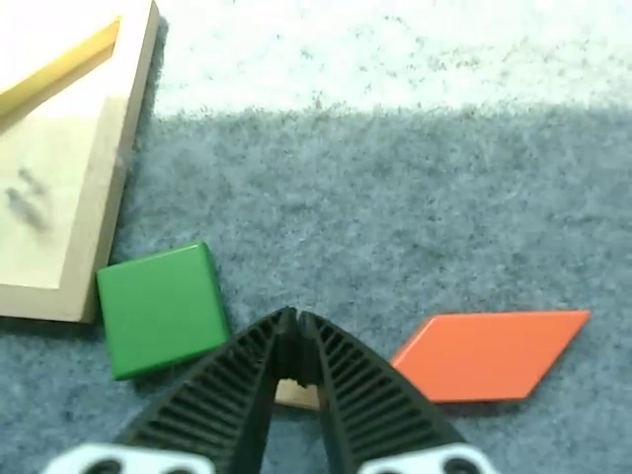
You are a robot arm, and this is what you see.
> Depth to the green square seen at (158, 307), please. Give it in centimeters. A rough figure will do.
around 14 centimeters
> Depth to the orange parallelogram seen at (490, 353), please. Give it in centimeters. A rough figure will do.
around 13 centimeters
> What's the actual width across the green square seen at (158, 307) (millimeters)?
around 36 millimeters
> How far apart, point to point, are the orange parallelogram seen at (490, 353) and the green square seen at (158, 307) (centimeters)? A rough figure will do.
around 10 centimeters
